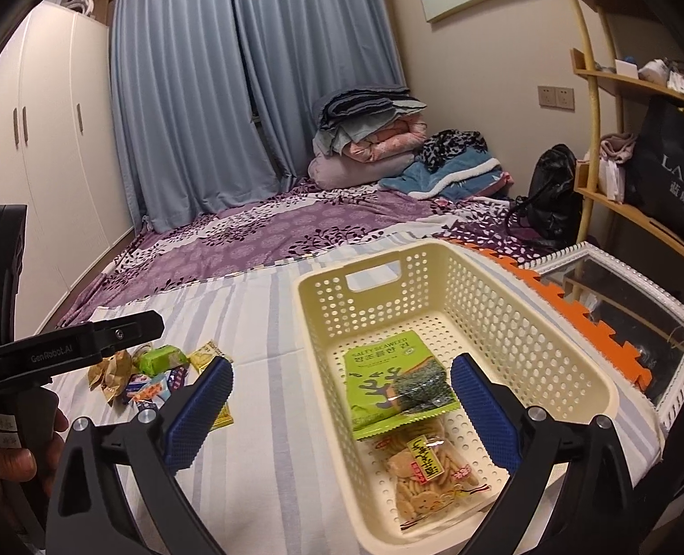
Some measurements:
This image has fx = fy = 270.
Is the seaweed pack at pixel [396, 377] further away from the camera than the spot at pixel [414, 86]? Don't guess: give "skip" if it isn't shown. No.
Locate the basket and estimate the distance from the camera (feet). Don't guess: give "skip" if it isn't shown. [543, 342], 0.6 feet
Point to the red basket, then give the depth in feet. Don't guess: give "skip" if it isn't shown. skip
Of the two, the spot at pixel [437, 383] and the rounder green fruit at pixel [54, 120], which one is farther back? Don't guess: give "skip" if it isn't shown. skip
